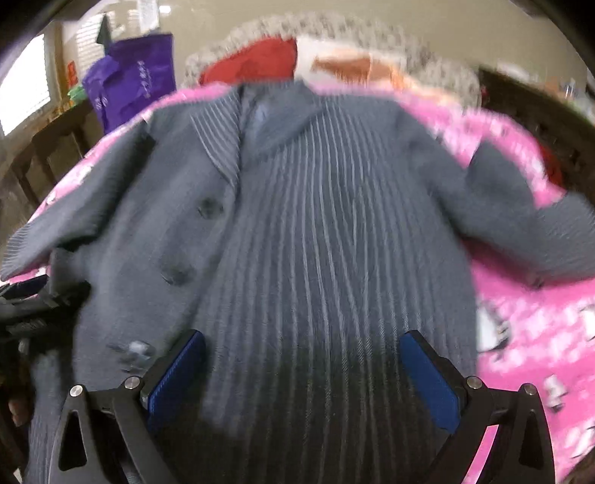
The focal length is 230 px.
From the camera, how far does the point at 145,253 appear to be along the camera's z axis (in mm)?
156

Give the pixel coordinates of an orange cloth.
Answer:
[354,66]

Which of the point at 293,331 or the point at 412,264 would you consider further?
the point at 412,264

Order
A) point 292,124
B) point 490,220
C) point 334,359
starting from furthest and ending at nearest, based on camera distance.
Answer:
1. point 292,124
2. point 490,220
3. point 334,359

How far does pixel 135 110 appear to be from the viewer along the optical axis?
1.683ft

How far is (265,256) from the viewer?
15.4cm

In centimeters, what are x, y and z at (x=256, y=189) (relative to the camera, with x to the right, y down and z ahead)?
(-3.7, -4.8, 20.7)

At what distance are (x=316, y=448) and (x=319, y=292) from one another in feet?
0.279

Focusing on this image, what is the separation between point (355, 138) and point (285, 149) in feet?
0.259

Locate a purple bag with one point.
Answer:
[134,85]

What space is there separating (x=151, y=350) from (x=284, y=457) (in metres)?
0.087

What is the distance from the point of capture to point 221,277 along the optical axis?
0.143 meters

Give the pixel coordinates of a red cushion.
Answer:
(255, 62)

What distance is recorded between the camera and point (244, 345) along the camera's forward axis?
111mm

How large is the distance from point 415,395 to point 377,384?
2.1 centimetres

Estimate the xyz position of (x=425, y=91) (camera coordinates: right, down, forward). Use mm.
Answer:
(378, -466, 518)

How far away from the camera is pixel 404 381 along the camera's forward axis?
0.093 meters

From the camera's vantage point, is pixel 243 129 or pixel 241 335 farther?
pixel 243 129

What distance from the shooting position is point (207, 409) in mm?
82

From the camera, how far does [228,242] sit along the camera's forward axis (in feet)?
0.536
